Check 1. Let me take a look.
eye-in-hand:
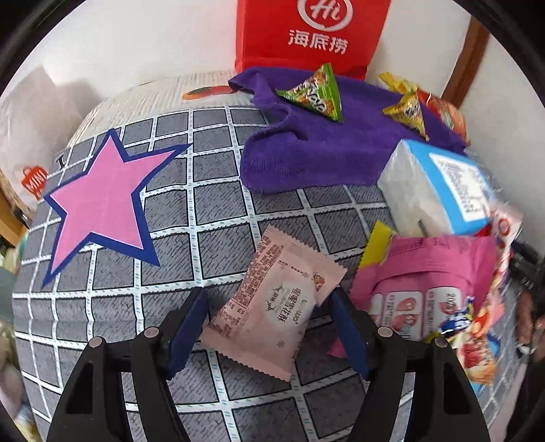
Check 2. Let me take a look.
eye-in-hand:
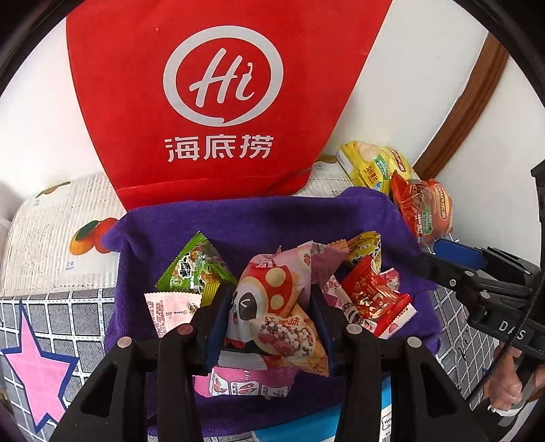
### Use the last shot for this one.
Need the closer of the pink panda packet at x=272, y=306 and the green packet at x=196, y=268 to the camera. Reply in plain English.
The pink panda packet is in front.

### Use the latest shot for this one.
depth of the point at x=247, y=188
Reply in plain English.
8.8 inches or so.

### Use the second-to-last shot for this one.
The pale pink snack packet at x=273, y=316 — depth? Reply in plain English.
Roughly 4.0 inches.

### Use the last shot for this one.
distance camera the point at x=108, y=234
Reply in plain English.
6.4 inches or so.

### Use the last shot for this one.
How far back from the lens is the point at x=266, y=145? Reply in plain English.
The camera is 6.9 inches from the point at x=266, y=145.

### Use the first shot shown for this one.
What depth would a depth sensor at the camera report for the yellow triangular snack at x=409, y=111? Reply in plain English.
I'd say 8.9 inches.

